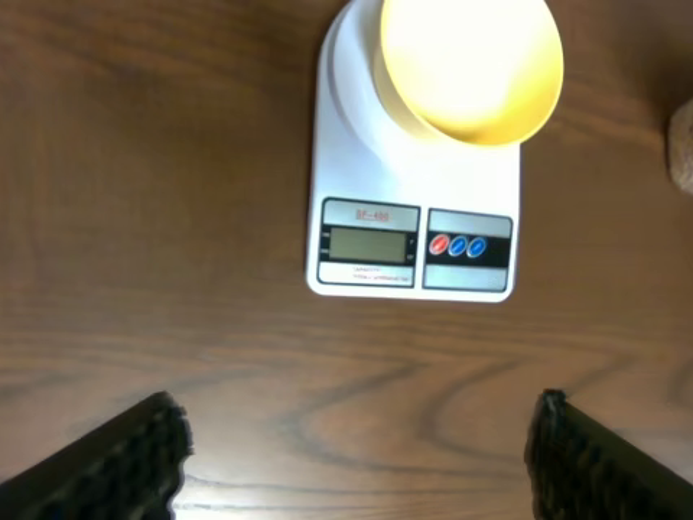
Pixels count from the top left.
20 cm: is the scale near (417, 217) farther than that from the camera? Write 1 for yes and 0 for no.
1

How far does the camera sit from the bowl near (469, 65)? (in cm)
31.1

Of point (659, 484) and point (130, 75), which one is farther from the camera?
point (130, 75)

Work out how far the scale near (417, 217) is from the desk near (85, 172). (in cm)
20.7

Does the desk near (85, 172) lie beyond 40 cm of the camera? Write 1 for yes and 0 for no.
0

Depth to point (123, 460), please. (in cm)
7.5

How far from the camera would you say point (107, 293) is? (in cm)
28.1

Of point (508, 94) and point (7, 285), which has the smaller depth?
point (7, 285)

